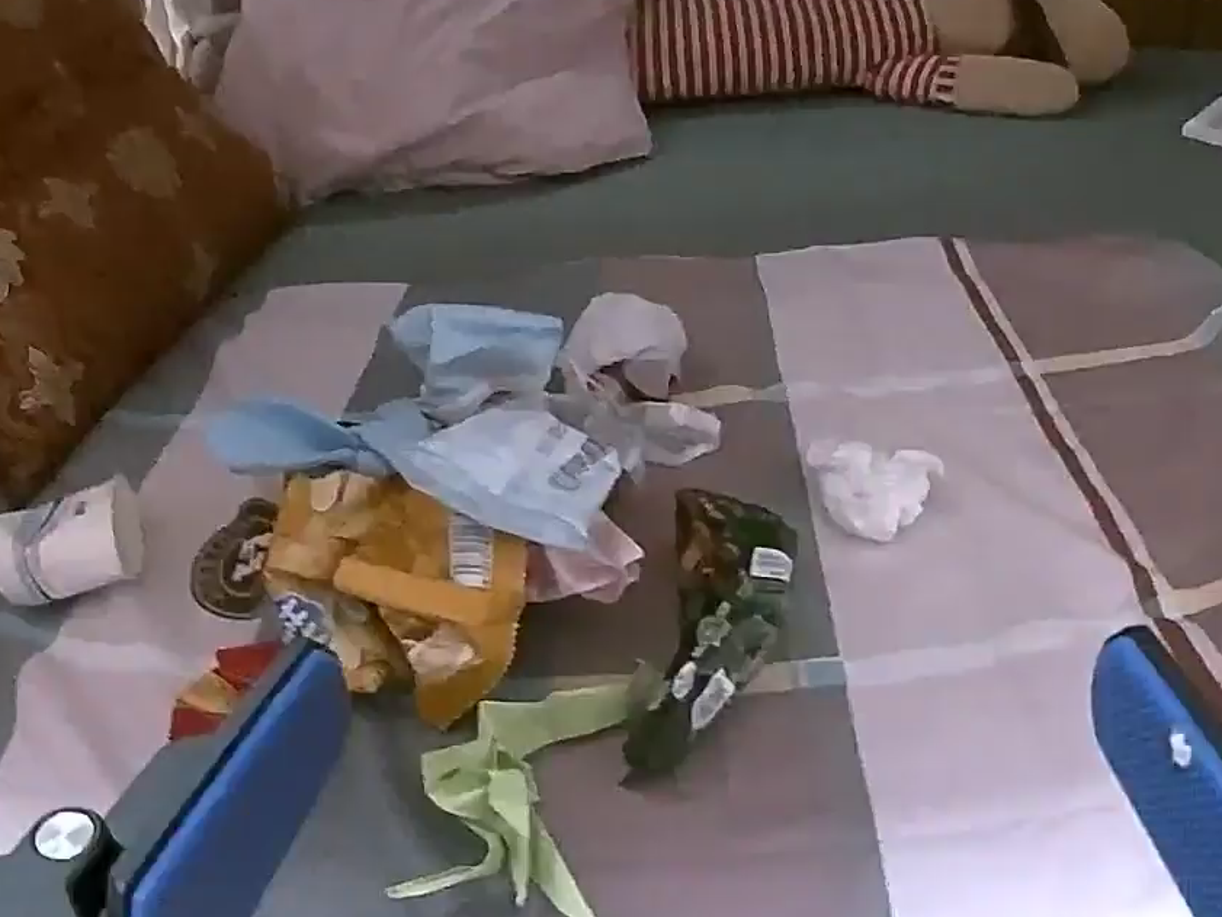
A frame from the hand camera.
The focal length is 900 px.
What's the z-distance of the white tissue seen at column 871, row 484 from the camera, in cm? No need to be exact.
42 centimetres
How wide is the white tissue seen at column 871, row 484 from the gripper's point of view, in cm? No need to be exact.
5 centimetres
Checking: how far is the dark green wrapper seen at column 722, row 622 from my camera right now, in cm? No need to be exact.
32 centimetres
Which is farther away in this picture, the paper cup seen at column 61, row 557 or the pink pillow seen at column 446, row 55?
The pink pillow
